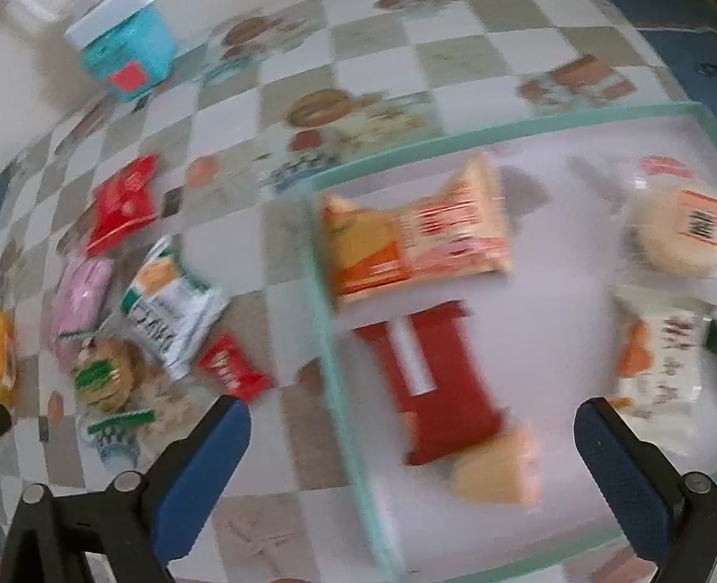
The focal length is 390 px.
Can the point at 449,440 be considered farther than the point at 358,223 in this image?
No

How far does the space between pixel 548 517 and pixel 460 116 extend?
0.254 meters

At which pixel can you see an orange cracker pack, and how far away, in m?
(415, 235), 0.182 m

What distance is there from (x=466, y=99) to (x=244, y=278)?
0.195 m

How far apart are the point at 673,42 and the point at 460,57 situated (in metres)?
0.228

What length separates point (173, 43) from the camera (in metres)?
0.352

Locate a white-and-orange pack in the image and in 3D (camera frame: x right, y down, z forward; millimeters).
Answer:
[660,363], at (150, 38, 151)

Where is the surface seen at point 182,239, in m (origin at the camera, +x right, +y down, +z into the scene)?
(-0.130, -0.037, 0.266)

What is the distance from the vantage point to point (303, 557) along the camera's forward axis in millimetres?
186

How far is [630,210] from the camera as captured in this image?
0.175 m

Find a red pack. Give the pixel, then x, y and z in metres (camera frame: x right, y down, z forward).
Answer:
(440, 377), at (0.037, 0.039, 0.172)

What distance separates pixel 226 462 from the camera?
0.306 ft

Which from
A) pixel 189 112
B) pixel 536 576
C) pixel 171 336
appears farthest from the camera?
pixel 189 112

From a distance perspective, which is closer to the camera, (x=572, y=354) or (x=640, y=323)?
(x=640, y=323)

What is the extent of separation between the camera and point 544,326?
7.52 inches

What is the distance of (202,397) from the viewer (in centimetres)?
22.7

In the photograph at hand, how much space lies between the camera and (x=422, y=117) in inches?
9.78

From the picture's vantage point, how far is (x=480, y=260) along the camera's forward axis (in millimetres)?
186

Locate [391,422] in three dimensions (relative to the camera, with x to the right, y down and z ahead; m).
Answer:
(0.016, 0.068, 0.196)

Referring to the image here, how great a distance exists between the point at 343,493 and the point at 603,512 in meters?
0.142

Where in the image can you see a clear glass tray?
(339, 345)
